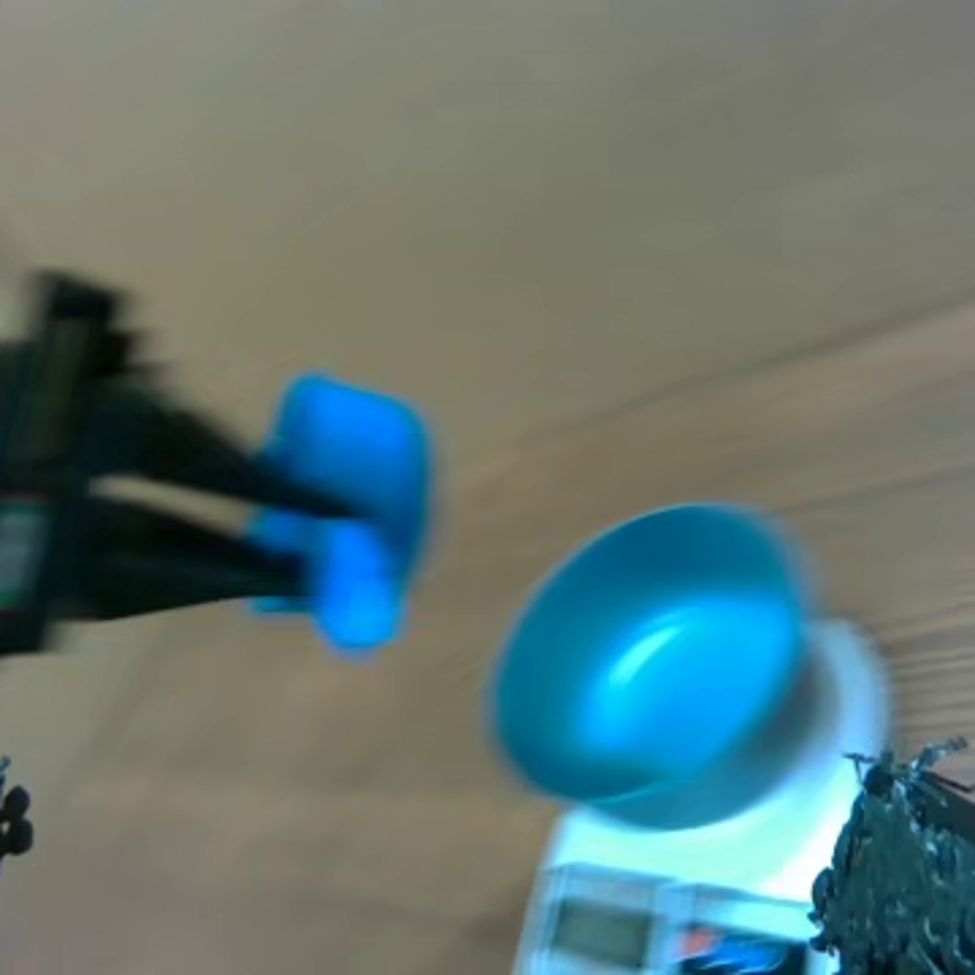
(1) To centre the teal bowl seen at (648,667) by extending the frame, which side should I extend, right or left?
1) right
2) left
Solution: 1
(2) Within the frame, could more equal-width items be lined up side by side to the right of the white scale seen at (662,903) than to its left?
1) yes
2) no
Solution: 2
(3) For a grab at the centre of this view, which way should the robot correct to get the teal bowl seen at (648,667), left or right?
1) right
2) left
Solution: 1
